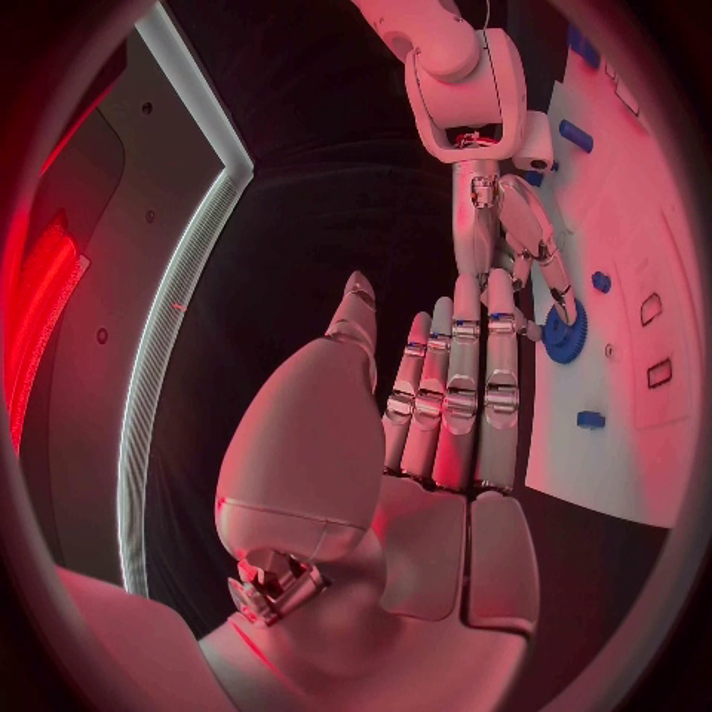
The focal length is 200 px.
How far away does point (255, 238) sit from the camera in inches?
38.63

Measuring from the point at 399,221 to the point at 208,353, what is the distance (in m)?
0.992

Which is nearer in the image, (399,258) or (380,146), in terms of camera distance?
(399,258)

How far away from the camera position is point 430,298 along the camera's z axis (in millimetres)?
629

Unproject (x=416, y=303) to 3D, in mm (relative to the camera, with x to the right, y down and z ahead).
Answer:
(183, -141, 638)

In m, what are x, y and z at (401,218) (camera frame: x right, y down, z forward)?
(0.173, -0.462, 0.763)

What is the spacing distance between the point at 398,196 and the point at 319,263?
0.438m

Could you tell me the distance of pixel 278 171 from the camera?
120.2cm

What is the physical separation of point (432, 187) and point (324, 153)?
810mm

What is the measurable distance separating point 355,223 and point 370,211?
8.3cm

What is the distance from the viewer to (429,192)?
0.779 m

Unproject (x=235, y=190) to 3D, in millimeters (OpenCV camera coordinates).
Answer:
(-964, -1038, 1200)

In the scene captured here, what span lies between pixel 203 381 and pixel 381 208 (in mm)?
1026

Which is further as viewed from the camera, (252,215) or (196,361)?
(252,215)

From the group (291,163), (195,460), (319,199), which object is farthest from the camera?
(291,163)

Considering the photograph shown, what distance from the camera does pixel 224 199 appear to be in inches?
44.87

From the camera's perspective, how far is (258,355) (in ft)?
2.428

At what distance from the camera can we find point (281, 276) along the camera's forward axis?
0.831 metres

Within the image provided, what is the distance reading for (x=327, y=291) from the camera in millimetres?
741

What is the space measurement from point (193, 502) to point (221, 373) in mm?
487

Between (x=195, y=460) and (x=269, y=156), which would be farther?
(x=269, y=156)

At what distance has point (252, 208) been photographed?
3.641 ft

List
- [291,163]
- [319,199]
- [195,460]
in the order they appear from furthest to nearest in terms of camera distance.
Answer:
[291,163]
[319,199]
[195,460]
